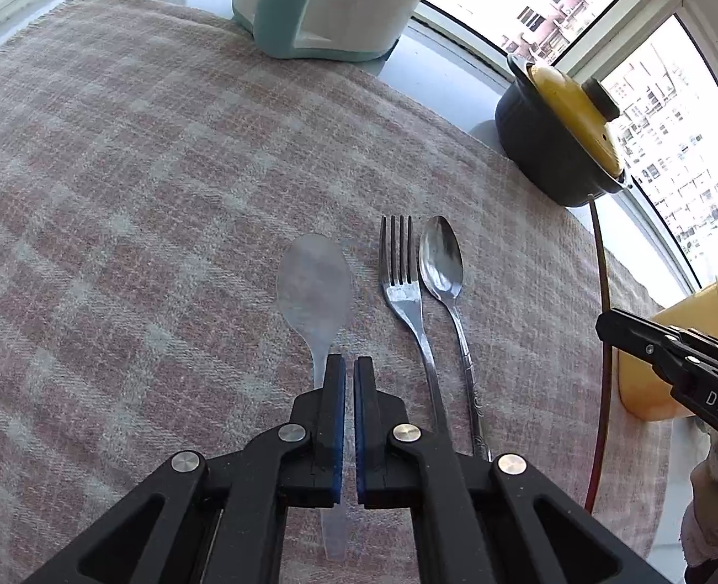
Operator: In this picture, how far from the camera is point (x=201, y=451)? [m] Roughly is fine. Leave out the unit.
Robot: 0.12
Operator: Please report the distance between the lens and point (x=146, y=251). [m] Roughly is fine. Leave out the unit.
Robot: 0.14
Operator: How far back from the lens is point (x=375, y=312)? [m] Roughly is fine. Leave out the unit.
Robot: 0.18
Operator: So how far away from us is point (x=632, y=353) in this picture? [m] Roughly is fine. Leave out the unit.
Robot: 0.14
